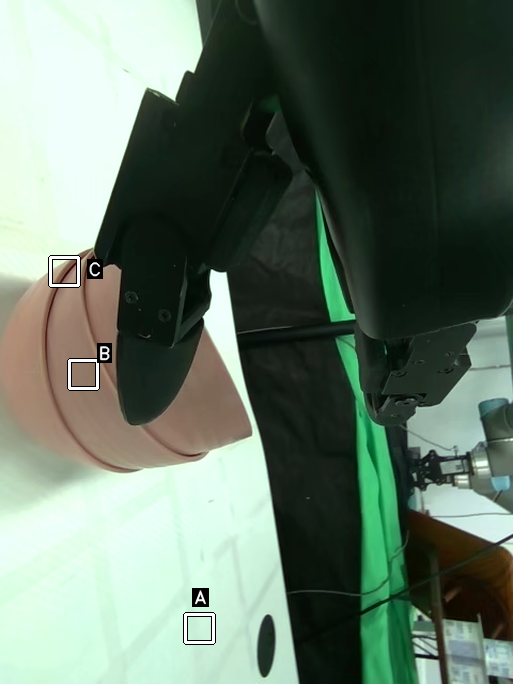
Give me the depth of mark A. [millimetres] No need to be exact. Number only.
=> 354
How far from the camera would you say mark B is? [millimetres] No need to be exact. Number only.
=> 167
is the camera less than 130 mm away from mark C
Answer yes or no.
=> No.
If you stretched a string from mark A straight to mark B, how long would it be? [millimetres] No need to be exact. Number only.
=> 294
